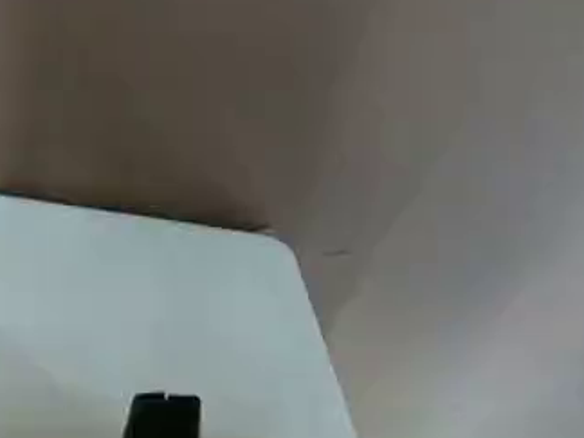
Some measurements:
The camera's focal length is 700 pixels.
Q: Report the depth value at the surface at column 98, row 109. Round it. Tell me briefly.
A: From the viewpoint of this photo, the surface at column 98, row 109 is 8 in away.
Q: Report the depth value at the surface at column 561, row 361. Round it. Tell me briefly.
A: From the viewpoint of this photo, the surface at column 561, row 361 is 14 in away.
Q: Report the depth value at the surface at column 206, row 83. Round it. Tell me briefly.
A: From the viewpoint of this photo, the surface at column 206, row 83 is 8 in away.
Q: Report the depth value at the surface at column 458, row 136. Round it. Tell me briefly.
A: From the viewpoint of this photo, the surface at column 458, row 136 is 10 in away.
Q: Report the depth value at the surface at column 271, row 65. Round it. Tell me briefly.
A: From the viewpoint of this photo, the surface at column 271, row 65 is 8 in away.
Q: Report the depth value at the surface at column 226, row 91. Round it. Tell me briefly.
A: From the viewpoint of this photo, the surface at column 226, row 91 is 8 in away.
